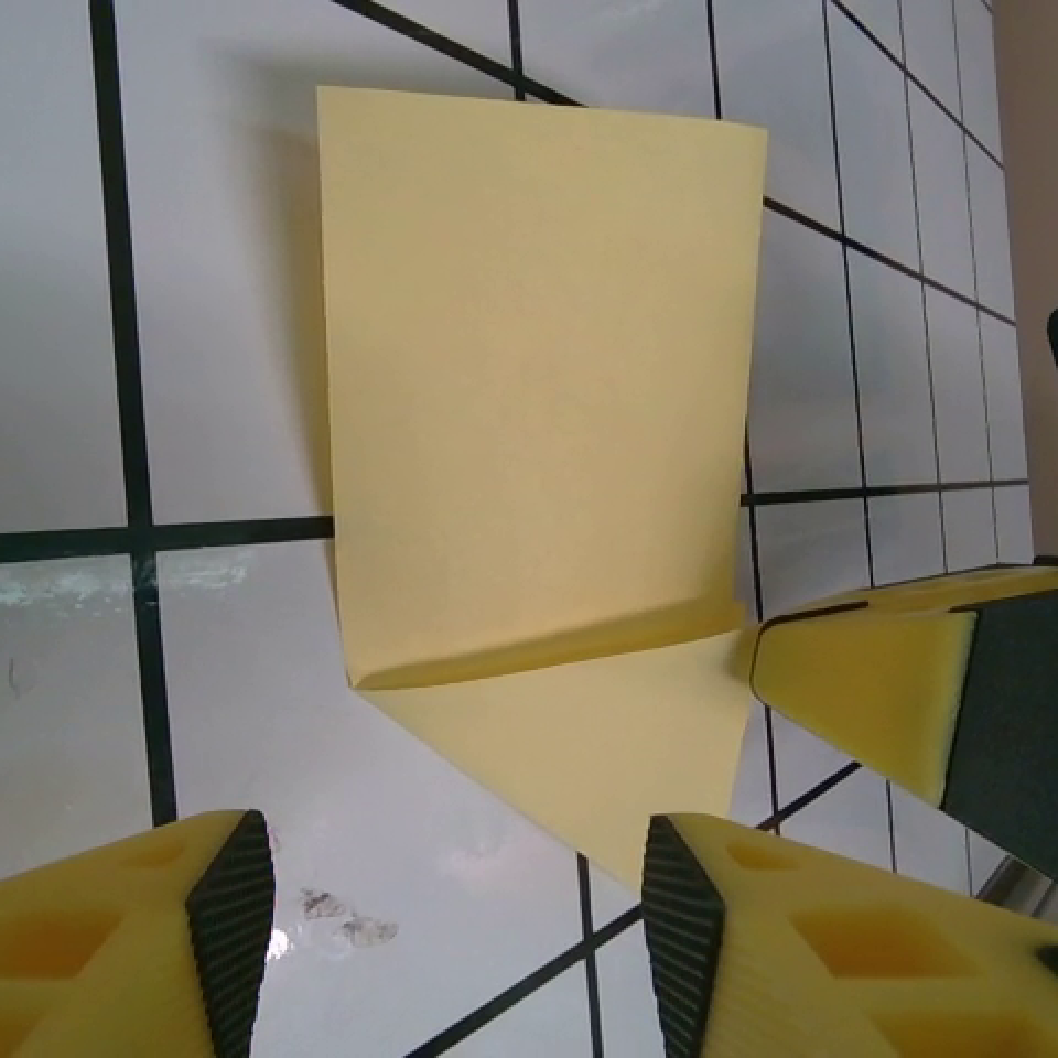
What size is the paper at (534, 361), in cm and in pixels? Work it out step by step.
Physical span ≈ 13.7 cm
Edges: (522, 809), (542, 106)
Apparent span = √((542 - 522)² + (809 - 106)²) = 703 px
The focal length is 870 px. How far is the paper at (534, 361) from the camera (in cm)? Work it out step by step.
Distance from the camera = focal length × physical span / apparent span = 870 × 13.7 / 703 = 17.0 cm
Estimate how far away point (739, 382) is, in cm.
18.6
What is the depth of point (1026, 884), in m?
0.488
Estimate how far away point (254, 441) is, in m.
0.145
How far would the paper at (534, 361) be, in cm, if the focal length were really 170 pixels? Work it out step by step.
Distance from the camera = focal length × physical span / apparent span = 170 × 13.7 / 703 = 3.3 cm
